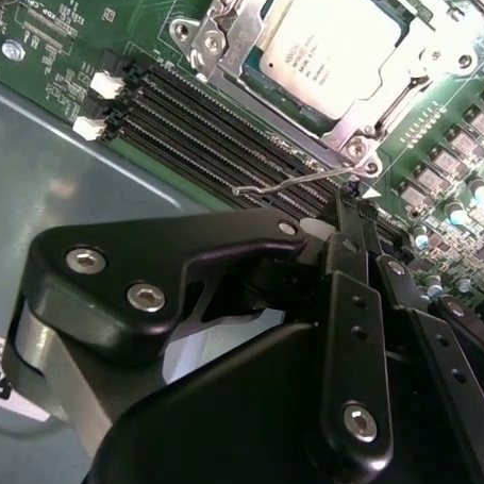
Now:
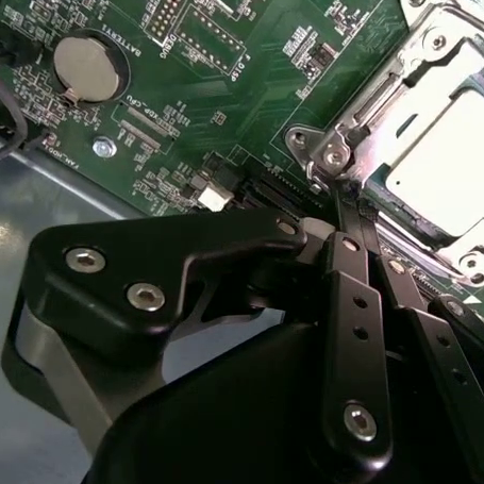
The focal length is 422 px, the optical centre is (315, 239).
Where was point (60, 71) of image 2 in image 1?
out of view
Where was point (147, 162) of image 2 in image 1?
[53, 64]
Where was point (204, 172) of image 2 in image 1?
[105, 71]
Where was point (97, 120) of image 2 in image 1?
[3, 24]
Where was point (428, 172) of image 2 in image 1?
[296, 53]
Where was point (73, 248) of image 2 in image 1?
on the gripper
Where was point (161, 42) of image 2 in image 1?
out of view
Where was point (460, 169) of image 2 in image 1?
[324, 48]
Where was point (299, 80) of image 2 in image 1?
out of view
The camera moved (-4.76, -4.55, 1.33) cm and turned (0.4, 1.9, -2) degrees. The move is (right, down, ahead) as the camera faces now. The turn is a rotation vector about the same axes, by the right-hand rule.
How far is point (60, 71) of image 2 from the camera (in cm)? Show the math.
Same point in image 1: out of view, so can't triangulate
Depth by eye ≈ 13.1 cm
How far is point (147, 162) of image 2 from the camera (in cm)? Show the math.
Same point in image 1: (53, 64)
Lens distortion: small
Without the rotation = (53, 64) rotated by (-0.4, -1.9, 2) degrees = (40, 54)
Parallax in y = 54 − 162 = -108 px
Pixels from centre = 54 − 239 = -185 px
Depth = (focal length × move down − pixels from centre × move ahead) ÷ parallax = (422 × (-4.55) − (-185) × 1.33) ÷ (-108) = (-1920.1 − (-246.05)) ÷ (-108) = -1674.05 ÷ (-108) = 15.5 cm
